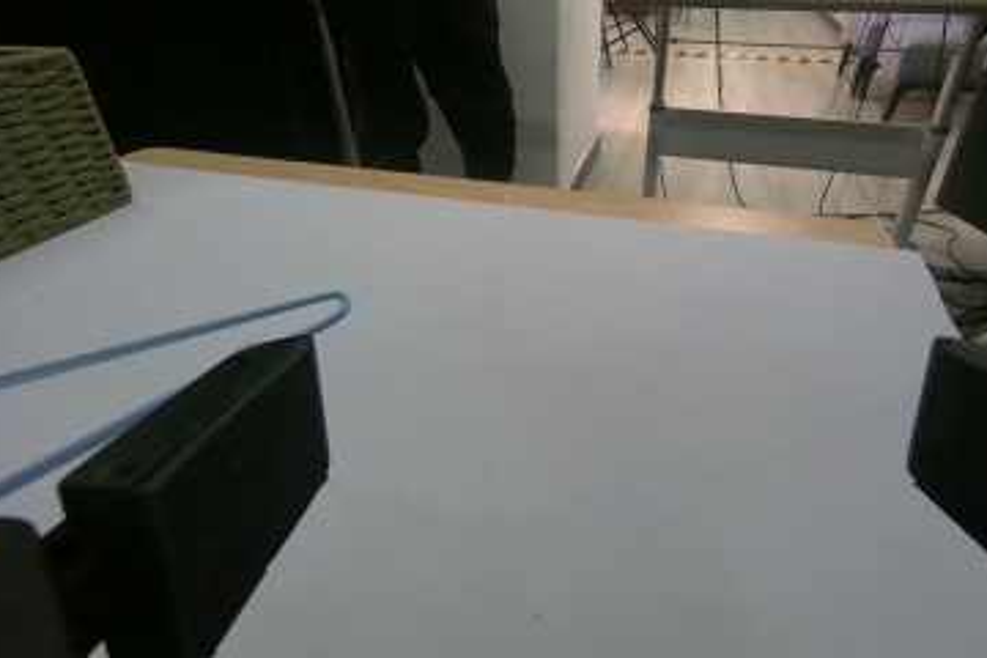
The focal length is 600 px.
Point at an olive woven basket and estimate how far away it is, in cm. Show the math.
Pixel: (53, 182)
Endpoints: (54, 50), (54, 234)
Size in the image = 234 - 50 = 184 px
Physical size ≈ 13.3 cm
Distance = focal length * physical size / size in the image = 600 * 13.3 / 184 = 43.4 cm
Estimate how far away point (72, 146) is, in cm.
45.2
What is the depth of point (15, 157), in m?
0.42
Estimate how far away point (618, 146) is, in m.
2.62
